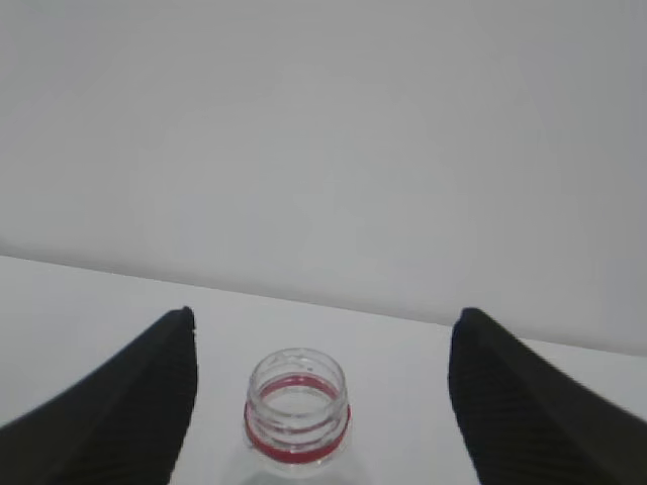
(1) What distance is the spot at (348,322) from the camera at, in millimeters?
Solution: about 514 millimeters
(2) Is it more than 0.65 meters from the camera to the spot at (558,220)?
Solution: no
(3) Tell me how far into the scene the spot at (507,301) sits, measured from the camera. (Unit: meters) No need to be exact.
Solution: about 0.50 meters
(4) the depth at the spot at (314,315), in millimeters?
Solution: about 521 millimeters
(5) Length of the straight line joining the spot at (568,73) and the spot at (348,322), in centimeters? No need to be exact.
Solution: about 30 centimeters
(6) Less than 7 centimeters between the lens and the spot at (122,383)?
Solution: no
